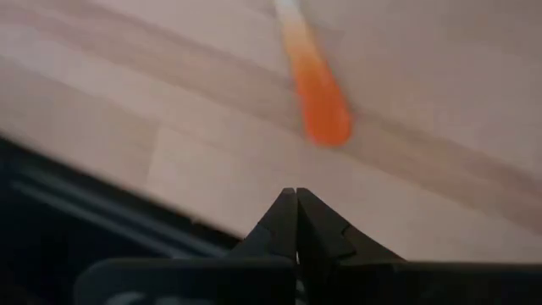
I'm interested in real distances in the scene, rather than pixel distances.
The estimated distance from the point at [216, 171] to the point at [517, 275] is 14.4 cm.
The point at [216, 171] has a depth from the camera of 16.3 cm.
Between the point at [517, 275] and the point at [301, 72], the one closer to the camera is the point at [517, 275].
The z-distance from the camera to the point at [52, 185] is 18.1 cm.
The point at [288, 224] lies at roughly 6.9 cm from the camera.
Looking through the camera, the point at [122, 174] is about 17.4 cm away.
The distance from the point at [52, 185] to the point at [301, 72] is 17.8 cm.
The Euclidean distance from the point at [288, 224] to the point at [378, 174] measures 9.7 cm.
